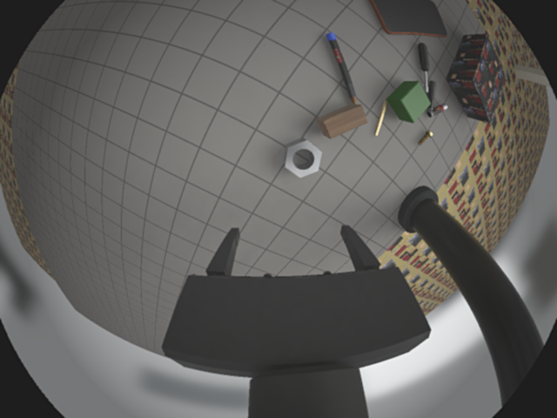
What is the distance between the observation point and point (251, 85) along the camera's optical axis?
0.170 m

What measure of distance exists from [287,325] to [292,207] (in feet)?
0.631

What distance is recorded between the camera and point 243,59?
0.502 ft

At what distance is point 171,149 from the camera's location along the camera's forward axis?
7.82 inches

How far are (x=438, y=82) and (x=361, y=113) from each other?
0.575 ft

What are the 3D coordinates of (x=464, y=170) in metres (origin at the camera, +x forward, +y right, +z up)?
(0.939, 1.500, 0.313)

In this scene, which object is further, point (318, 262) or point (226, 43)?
point (318, 262)

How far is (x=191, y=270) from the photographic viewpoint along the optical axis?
313 mm

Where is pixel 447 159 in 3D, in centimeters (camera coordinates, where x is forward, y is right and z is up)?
(22.4, 30.0, 8.7)

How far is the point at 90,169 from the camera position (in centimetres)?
19.0

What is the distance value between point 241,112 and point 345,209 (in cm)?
19.2

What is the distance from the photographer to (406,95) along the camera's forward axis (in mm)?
149

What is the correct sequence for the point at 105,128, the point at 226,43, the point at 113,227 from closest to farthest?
1. the point at 226,43
2. the point at 105,128
3. the point at 113,227

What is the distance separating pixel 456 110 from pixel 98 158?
0.585m

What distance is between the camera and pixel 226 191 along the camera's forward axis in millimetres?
235

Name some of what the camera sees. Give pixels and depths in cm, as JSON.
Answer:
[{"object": "nut", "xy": [305, 166], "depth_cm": 21.3}, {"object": "battery", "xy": [432, 94], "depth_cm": 16.2}, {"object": "bolt", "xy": [425, 137], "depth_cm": 19.9}, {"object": "block", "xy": [342, 120], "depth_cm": 17.0}, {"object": "pencil", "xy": [342, 66], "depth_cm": 15.4}]

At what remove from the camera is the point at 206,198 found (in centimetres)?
23.9

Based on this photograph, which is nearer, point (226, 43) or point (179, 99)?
point (226, 43)
